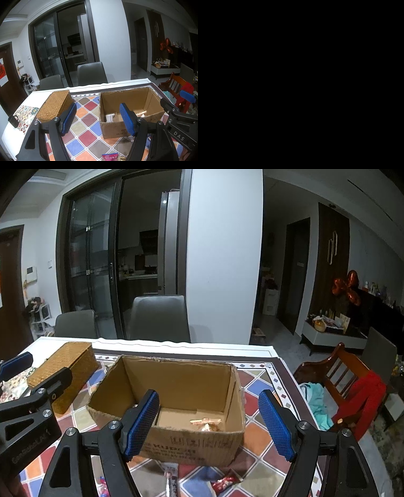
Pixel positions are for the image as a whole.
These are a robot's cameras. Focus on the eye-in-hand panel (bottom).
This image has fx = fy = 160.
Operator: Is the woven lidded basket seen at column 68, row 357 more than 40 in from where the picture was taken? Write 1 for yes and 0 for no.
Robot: 0
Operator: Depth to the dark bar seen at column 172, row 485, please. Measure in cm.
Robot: 18.5 cm
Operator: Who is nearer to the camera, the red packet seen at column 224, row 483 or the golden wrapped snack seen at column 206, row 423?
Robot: the red packet
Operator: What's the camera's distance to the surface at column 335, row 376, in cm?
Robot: 146.6 cm
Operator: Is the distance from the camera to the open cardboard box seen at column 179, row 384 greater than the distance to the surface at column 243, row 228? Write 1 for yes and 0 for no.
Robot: 0
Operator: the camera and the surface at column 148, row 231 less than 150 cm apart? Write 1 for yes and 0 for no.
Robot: 0
